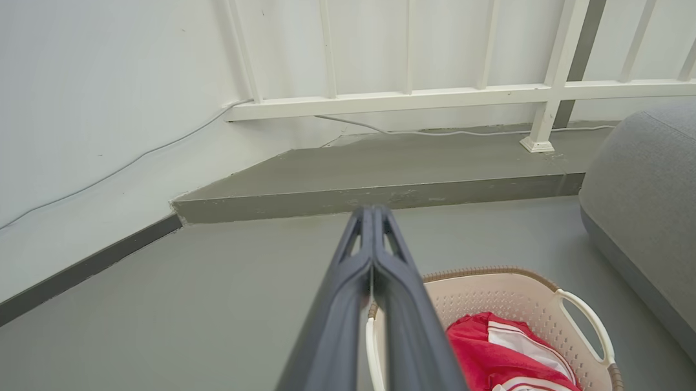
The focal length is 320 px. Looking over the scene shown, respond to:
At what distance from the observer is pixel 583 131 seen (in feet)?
3.251

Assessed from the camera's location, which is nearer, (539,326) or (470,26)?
(539,326)

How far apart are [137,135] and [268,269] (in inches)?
15.88

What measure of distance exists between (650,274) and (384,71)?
33.05 inches

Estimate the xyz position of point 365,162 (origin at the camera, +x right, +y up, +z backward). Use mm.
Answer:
(50, 96, -909)

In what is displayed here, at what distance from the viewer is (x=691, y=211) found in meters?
0.405

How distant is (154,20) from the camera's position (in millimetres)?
632

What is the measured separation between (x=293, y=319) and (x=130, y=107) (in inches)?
21.50

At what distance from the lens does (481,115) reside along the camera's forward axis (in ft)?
3.495

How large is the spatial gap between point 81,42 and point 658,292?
106.7cm

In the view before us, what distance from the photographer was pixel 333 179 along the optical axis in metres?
0.843

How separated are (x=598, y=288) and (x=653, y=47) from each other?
2.410 ft

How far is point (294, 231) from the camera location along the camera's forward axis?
799mm

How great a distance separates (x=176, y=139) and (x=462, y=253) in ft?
2.319

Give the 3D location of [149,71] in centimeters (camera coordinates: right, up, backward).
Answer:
(-41.0, 25.6, -66.0)

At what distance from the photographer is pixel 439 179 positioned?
2.655 feet

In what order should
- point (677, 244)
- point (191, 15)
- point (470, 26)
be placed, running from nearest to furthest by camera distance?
point (677, 244), point (191, 15), point (470, 26)

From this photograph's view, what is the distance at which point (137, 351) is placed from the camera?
56.4cm

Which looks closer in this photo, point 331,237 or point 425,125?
point 331,237

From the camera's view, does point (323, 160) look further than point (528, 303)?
Yes

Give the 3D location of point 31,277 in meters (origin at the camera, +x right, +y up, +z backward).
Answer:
(-0.654, -0.171, -0.645)

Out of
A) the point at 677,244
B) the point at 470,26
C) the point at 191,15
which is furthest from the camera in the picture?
the point at 470,26

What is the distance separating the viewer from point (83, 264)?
703mm
